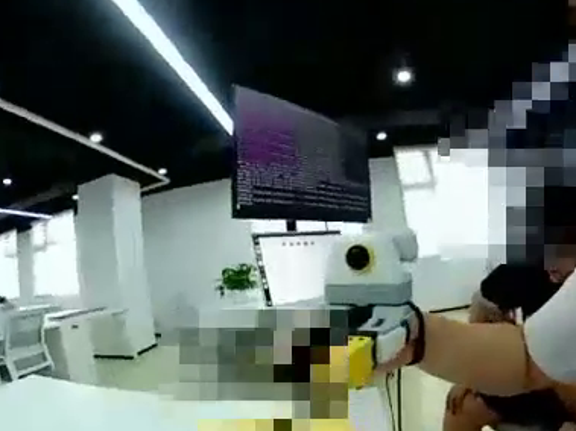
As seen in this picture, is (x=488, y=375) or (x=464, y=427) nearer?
(x=488, y=375)

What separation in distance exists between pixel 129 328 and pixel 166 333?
0.835m

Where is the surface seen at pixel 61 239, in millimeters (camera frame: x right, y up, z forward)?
(-3865, -259, 4489)

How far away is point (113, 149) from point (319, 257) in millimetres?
3506

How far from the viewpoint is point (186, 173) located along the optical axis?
15.866 feet

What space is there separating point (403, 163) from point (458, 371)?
4.557 meters

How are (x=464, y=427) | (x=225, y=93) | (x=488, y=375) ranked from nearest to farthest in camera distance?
(x=488, y=375) < (x=464, y=427) < (x=225, y=93)

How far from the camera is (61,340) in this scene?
6.889 feet

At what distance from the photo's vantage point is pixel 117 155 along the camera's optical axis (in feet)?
11.712

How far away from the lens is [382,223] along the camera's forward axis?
439.2 cm

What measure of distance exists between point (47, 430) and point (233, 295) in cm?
236.2

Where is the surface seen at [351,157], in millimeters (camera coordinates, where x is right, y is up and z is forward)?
(224, 210, 1109)

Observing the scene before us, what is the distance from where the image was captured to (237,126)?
2.570ft

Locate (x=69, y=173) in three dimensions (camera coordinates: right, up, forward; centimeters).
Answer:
(-314.9, 72.8, 385.6)

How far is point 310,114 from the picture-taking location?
0.974 meters

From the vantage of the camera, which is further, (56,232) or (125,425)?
(56,232)

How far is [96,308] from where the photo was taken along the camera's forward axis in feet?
10.463

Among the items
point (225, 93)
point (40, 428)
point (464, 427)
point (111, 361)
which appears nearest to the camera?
point (40, 428)

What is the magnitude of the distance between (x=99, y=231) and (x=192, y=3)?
3276mm

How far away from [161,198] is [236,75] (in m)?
2.797

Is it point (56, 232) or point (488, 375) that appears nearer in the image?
point (488, 375)

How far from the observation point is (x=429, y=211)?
4.348 metres

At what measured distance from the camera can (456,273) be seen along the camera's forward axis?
420.5cm
